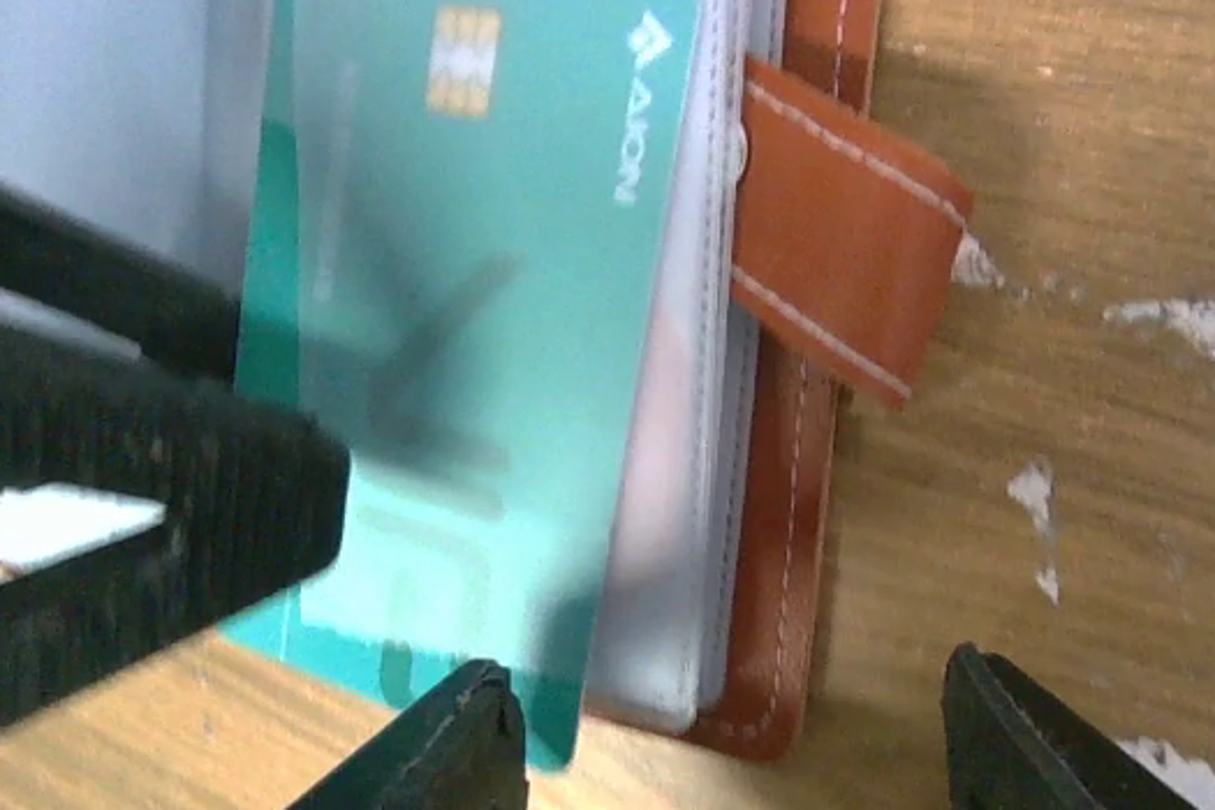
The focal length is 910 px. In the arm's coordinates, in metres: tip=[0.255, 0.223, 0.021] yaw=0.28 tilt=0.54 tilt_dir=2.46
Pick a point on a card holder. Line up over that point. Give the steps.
Card holder: at (831, 255)
Going straight down, the gripper lands at: (756, 685)
Gap right in the image ≈ 0.012 m
Gap up in the image ≈ 0.046 m
Image right, in the arm's axes = (cos(yaw), sin(yaw)) = (cos(0.28), sin(0.28)) = (0.961, 0.276)
Image up, in the arm's axes = (-sin(yaw), cos(yaw)) = (-0.276, 0.961)
Move = gap right × image right + gap up × image up = 0.012 × (0.961, 0.276) + 0.046 × (-0.276, 0.961) = (-0.001, 0.048) m
Target = tip + move = (0.255, 0.223) + (-0.001, 0.048) = (0.254, 0.271) m
Distance to move = √((-0.001)² + 0.048²) = 0.048 m
Already lined up (within 0.02 m)? 0.048 ≥ 0.02, so no
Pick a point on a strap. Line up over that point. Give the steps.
Strap: at (852, 214)
Going straight down, the gripper lands at: (756, 685)
Gap right in the image ≈ 0.014 m
Gap up in the image ≈ 0.050 m
Image right, in the arm's axes = (cos(yaw), sin(yaw)) = (cos(0.28), sin(0.28)) = (0.961, 0.276)
Image up, in the arm's axes = (-sin(yaw), cos(yaw)) = (-0.276, 0.961)
Move = gap right × image right + gap up × image up = 0.014 × (0.961, 0.276) + 0.050 × (-0.276, 0.961) = (0.000, 0.052) m
Target = tip + move = (0.255, 0.223) + (0.000, 0.052) = (0.255, 0.275) m
Distance to move = √(0.000² + 0.052²) = 0.052 m
Already lined up (within 0.02 m)? 0.052 ≥ 0.02, so no
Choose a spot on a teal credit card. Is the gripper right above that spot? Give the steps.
Teal credit card: at (466, 156)
Going straight down, the gripper lands at: (756, 685)
Gap right in the image ≈ -0.027 m
Gap up in the image ≈ 0.059 m
Image right, in the arm's axes = (cos(yaw), sin(yaw)) = (cos(0.28), sin(0.28)) = (0.961, 0.276)
Image up, in the arm's axes = (-sin(yaw), cos(yaw)) = (-0.276, 0.961)
Move = gap right × image right + gap up × image up = -0.027 × (0.961, 0.276) + 0.059 × (-0.276, 0.961) = (-0.042, 0.049) m
Target = tip + move = (0.255, 0.223) + (-0.042, 0.049) = (0.213, 0.272) m
Distance to move = √((-0.042)² + 0.049²) = 0.065 m
Lined up (within 0.02 m)? 0.065 ≥ 0.02, so no
